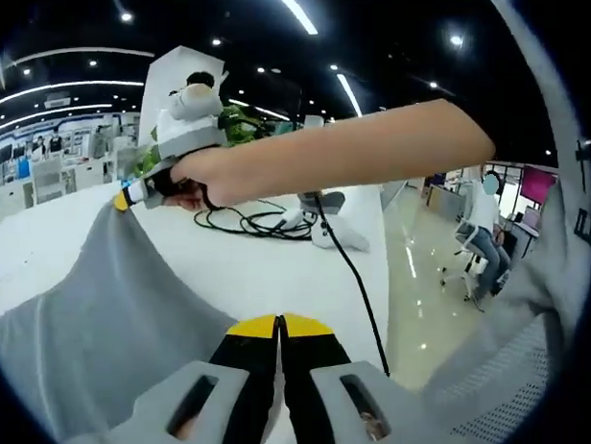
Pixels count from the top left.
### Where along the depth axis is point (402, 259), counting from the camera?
221.9 cm

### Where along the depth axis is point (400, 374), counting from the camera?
87.7 cm

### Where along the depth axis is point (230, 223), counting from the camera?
47.5 cm

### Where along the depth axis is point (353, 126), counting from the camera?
13.9 cm

